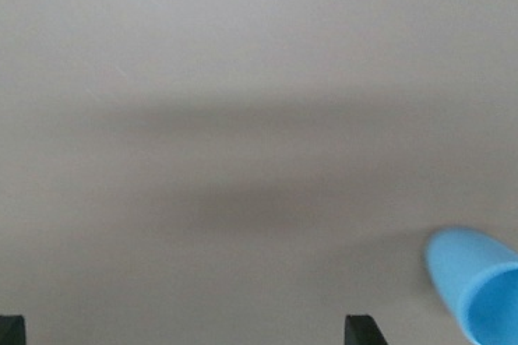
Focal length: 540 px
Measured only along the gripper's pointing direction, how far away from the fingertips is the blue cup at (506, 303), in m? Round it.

Around 0.29 m forward.

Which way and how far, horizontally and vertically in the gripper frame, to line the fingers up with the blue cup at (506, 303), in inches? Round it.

You'd move 10 in right and 5 in down.

